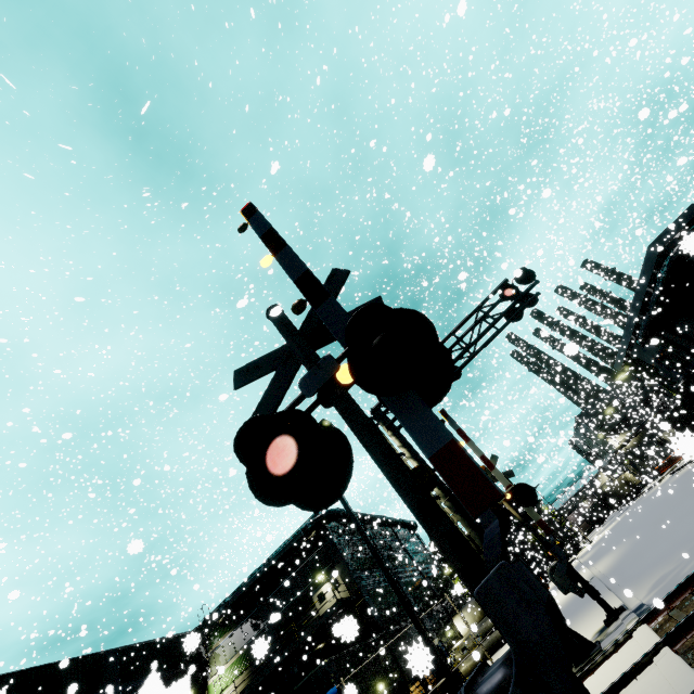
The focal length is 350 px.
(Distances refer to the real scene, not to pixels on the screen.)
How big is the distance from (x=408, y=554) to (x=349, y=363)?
148 ft

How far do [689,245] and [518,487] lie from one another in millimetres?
10964

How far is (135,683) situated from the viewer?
84.0 ft

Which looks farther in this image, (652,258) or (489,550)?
(652,258)

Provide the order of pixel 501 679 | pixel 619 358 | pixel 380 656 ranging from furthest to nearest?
pixel 619 358 → pixel 380 656 → pixel 501 679

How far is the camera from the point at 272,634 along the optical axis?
2808cm

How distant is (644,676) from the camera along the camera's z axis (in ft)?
18.1

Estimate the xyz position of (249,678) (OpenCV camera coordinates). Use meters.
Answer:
(-7.74, 26.40, 27.66)

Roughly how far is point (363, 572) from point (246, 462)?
106ft

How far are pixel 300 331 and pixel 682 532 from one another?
18.0m

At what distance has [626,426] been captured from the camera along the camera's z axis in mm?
64688

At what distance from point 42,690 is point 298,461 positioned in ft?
111

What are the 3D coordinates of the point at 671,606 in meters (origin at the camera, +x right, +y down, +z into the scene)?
(6.69, 5.35, 7.15)

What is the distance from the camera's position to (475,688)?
68.6 inches

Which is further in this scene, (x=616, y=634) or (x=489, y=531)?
(x=616, y=634)

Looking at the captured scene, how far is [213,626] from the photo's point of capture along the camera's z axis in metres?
31.1

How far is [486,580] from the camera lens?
1.71m

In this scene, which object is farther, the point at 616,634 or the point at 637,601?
the point at 637,601

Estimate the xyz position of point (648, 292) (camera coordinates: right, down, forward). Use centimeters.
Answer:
(2487, -451, 2858)

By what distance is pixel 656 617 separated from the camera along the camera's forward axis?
7.23 metres

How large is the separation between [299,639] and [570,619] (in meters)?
18.4

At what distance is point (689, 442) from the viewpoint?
6.12 ft

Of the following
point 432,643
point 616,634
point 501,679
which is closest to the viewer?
point 501,679
